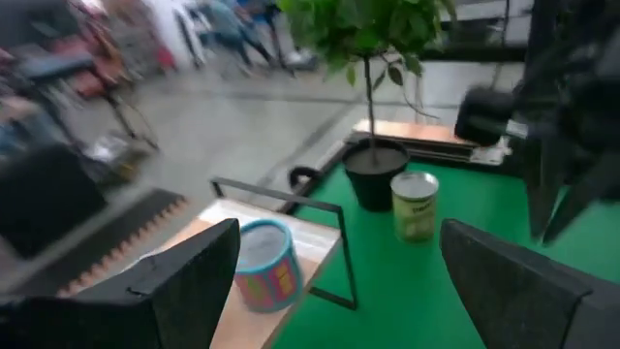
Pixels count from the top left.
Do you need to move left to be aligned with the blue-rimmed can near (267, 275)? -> Yes.
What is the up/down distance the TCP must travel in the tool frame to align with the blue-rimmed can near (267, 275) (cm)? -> Down 11.0cm.
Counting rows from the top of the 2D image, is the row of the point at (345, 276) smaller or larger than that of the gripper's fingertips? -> Larger.
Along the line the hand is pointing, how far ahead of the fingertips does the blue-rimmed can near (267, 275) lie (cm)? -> About 12.0cm.
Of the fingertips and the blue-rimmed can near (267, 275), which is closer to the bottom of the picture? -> The blue-rimmed can near (267, 275).
